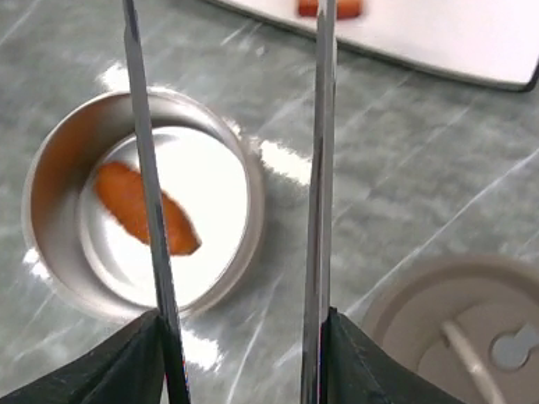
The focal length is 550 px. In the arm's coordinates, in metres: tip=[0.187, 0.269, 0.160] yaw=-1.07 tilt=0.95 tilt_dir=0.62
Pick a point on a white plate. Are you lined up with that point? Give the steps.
White plate: at (451, 16)
Spot straight below the gripper: (302, 308)
Offset right in the image: about 0.079 m
Offset up in the image: about 0.150 m
Image right, in the arm's axes = (cos(yaw), sin(yaw)) = (cos(-1.07), sin(-1.07)) = (0.480, -0.877)
Image up, in the arm's axes = (-sin(yaw), cos(yaw)) = (0.877, 0.480)
Move = offset right * image right + offset up * image up = 0.079 * (0.480, -0.877) + 0.150 * (0.877, 0.480) = (0.169, 0.003) m
Target = tip + move = (0.187, 0.269) + (0.169, 0.003) = (0.356, 0.272) m
Distance to move = sqrt(0.169^2 + 0.003^2) = 0.169 m
Lined up (within 0.02 m)? 0.169 >= 0.02, so no
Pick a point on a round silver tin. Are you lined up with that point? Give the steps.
Round silver tin: at (99, 266)
Spot straight below the gripper: (302, 308)
Offset right in the image: about -0.111 m
Offset up in the image: about 0.023 m
Image right, in the arm's axes = (cos(yaw), sin(yaw)) = (cos(-1.07), sin(-1.07)) = (0.480, -0.877)
Image up, in the arm's axes = (-sin(yaw), cos(yaw)) = (0.877, 0.480)
Move = offset right * image right + offset up * image up = -0.111 * (0.480, -0.877) + 0.023 * (0.877, 0.480) = (-0.033, 0.108) m
Target = tip + move = (0.187, 0.269) + (-0.033, 0.108) = (0.154, 0.377) m
Distance to move = sqrt((-0.033)^2 + 0.108^2) = 0.113 m
Lined up (within 0.02 m)? 0.113 >= 0.02, so no
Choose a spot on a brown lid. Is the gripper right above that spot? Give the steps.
Brown lid: at (525, 326)
Spot straight below the gripper: (302, 308)
Offset right in the image: about 0.109 m
Offset up in the image: about -0.007 m
Image right, in the arm's axes = (cos(yaw), sin(yaw)) = (cos(-1.07), sin(-1.07)) = (0.480, -0.877)
Image up, in the arm's axes = (-sin(yaw), cos(yaw)) = (0.877, 0.480)
Move = offset right * image right + offset up * image up = 0.109 * (0.480, -0.877) + (-0.007) * (0.877, 0.480) = (0.046, -0.099) m
Target = tip + move = (0.187, 0.269) + (0.046, -0.099) = (0.233, 0.170) m
Distance to move = sqrt(0.046^2 + (-0.099)^2) = 0.109 m
Lined up (within 0.02 m)? 0.109 >= 0.02, so no
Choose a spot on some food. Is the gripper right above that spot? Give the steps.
Food: at (117, 184)
Spot straight below the gripper: (302, 308)
Offset right in the image: about -0.095 m
Offset up in the image: about 0.066 m
Image right, in the arm's axes = (cos(yaw), sin(yaw)) = (cos(-1.07), sin(-1.07)) = (0.480, -0.877)
Image up, in the arm's axes = (-sin(yaw), cos(yaw)) = (0.877, 0.480)
Move = offset right * image right + offset up * image up = -0.095 * (0.480, -0.877) + 0.066 * (0.877, 0.480) = (0.012, 0.115) m
Target = tip + move = (0.187, 0.269) + (0.012, 0.115) = (0.199, 0.384) m
Distance to move = sqrt(0.012^2 + 0.115^2) = 0.116 m
Lined up (within 0.02 m)? 0.116 >= 0.02, so no
